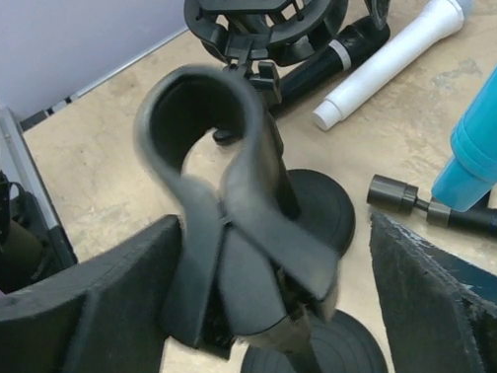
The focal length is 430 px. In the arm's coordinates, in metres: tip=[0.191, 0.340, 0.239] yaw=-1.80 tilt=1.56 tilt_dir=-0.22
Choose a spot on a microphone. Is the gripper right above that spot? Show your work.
Microphone: at (446, 12)
Spot straight below the gripper: (272, 247)
Offset right in the image ≈ 0.163 m
Offset up in the image ≈ 0.375 m
Image right, in the arm's axes = (cos(yaw), sin(yaw)) = (cos(-1.80), sin(-1.80)) = (-0.227, -0.974)
Image up, in the arm's axes = (-sin(yaw), cos(yaw)) = (0.974, -0.227)
Move = offset right * image right + offset up * image up = 0.163 * (-0.227, -0.974) + 0.375 * (0.974, -0.227) = (0.328, -0.244) m
New position = tip + move = (0.191, 0.340) + (0.328, -0.244) = (0.519, 0.096) m
Distance to move = sqrt(0.328^2 + (-0.244)^2) = 0.409 m
Lined up (within 0.02 m)? 0.409 >= 0.02, so no
